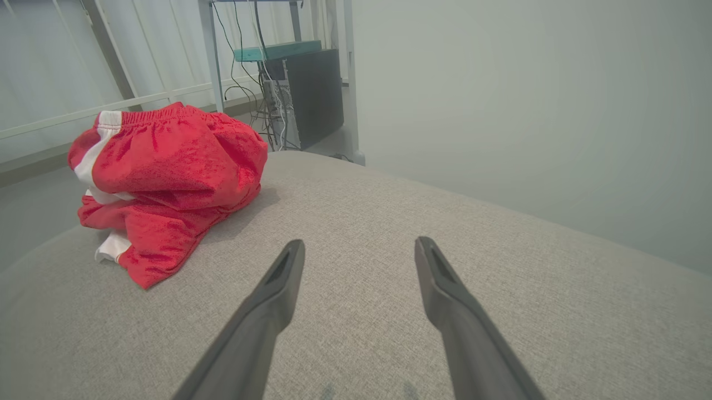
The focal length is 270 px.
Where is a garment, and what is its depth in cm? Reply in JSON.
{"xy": [169, 161], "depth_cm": 23.7}
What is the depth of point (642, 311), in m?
0.194
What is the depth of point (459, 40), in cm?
52.1
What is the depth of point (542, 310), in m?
0.198
